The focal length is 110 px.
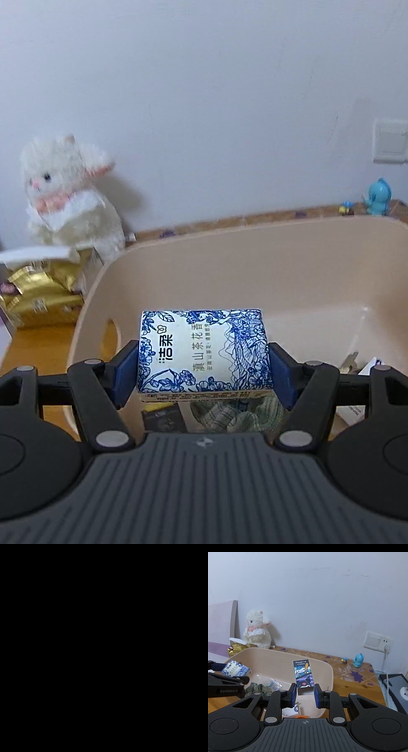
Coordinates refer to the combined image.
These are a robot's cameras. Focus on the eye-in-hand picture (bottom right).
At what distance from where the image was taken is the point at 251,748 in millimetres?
31

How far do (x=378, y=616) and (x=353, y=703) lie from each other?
56.4cm

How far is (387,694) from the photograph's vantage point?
1.435 ft

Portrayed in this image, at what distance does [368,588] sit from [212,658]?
1.16 meters

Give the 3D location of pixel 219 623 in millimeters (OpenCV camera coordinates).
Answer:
(-600, -207, 599)

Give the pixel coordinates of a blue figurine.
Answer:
[358, 660]

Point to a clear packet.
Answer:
(274,684)

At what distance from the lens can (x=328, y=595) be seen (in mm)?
497

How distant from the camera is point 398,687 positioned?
1.468ft

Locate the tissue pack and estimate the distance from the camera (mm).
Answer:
(235, 670), 208 mm

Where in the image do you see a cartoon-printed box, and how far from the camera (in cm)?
[304,676], 14.4 cm

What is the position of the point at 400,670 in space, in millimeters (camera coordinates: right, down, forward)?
(602, 109, 561)

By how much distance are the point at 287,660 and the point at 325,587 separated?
38.8 cm

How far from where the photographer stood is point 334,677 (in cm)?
45.5

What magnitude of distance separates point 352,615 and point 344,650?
0.641ft

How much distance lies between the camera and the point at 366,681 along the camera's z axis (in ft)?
1.44

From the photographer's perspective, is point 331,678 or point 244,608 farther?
point 244,608

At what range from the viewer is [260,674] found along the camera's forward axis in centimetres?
40.3

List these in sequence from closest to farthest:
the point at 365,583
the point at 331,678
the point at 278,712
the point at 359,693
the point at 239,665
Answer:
the point at 278,712
the point at 239,665
the point at 331,678
the point at 359,693
the point at 365,583

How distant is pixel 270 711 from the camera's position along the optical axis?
0.06 m

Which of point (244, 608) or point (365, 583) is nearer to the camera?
point (365, 583)

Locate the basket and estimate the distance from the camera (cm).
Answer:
(328,667), 31.2 cm
